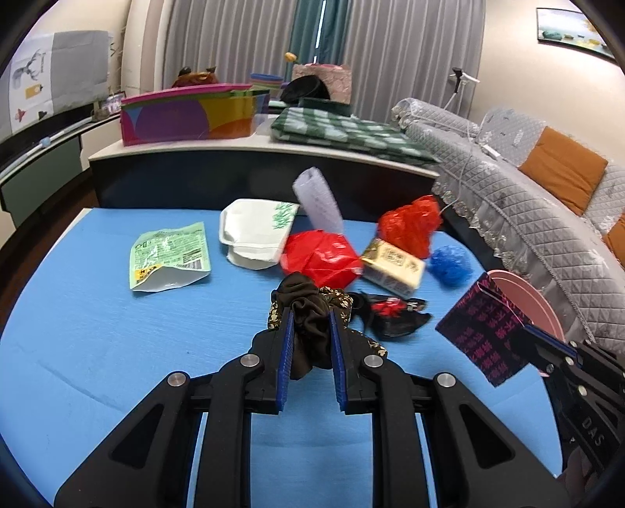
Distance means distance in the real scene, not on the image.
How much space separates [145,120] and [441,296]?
0.498 metres

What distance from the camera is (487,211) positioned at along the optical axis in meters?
0.734

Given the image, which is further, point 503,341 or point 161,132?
point 161,132

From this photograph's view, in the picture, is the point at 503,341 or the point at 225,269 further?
the point at 225,269

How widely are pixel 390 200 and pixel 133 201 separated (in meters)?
0.419

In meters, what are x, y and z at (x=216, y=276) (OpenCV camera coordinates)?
(-0.103, 0.023, 0.243)

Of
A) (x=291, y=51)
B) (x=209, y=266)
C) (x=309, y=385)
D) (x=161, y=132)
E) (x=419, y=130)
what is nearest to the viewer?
(x=309, y=385)

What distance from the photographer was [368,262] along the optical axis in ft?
0.836

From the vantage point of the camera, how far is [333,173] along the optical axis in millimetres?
315

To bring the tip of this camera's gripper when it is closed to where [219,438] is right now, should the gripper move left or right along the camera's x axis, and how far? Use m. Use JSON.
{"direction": "left", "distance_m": 0.023}

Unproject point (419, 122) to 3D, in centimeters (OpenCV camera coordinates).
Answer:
(74.5, -92.5, 137.3)

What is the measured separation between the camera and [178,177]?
0.989ft

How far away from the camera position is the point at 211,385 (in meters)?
0.071

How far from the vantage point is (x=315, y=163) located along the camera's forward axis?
0.305 metres

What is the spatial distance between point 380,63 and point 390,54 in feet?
0.446

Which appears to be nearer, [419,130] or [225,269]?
[225,269]

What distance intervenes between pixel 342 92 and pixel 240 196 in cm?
64.7

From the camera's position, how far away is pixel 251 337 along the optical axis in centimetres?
19.5

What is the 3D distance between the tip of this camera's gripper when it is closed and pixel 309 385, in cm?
7.7

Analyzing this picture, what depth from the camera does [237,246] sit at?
0.253 metres

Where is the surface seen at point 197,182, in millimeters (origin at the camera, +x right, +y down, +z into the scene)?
(-168, -105, 309)

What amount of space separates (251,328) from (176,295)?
3.47 inches

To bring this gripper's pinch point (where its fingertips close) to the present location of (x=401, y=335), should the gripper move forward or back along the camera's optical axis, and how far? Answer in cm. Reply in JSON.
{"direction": "forward", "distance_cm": 7.0}

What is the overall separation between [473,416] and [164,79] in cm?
250.0

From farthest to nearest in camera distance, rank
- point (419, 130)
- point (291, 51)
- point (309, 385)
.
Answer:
point (291, 51), point (419, 130), point (309, 385)

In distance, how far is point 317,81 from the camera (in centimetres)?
58.1

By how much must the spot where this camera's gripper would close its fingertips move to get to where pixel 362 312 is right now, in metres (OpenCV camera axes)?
(0.044, 0.016, 0.076)
